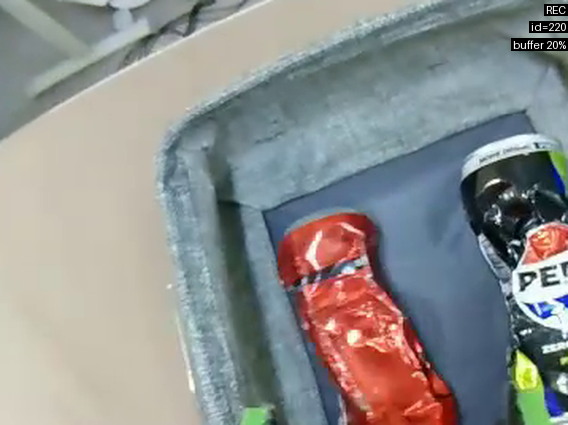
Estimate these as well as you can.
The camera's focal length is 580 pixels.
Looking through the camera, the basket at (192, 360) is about 24.7 centimetres away.
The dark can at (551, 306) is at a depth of 22.9 centimetres.
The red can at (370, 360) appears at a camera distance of 25.7 centimetres.
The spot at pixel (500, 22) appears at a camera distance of 26.7 centimetres.
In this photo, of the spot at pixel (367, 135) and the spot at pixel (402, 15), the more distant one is the spot at pixel (367, 135).
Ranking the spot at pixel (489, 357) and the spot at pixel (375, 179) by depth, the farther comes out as the spot at pixel (375, 179).
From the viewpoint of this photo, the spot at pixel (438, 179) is 30.5 centimetres away.
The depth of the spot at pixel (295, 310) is 30.6 centimetres.
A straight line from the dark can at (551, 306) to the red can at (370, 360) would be 8.6 centimetres long.
